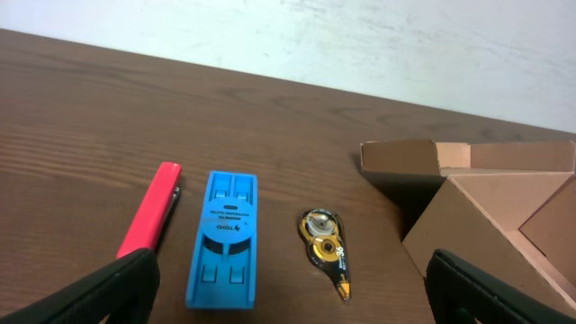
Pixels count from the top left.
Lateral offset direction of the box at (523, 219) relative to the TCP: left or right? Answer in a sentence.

To bring the tool in line with the box at (523, 219), nudge it right.

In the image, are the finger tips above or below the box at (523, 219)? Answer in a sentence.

In the image, the finger tips are below the box at (523, 219).

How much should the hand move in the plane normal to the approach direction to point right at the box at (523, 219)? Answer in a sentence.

The sideways and vertical offset from the gripper's axis to the box at (523, 219) is 29.2 cm to the right and 15.1 cm down.

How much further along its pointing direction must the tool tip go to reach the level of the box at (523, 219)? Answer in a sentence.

The forward distance from the fingertips along the tool axis to the box at (523, 219) is 22.4 cm.

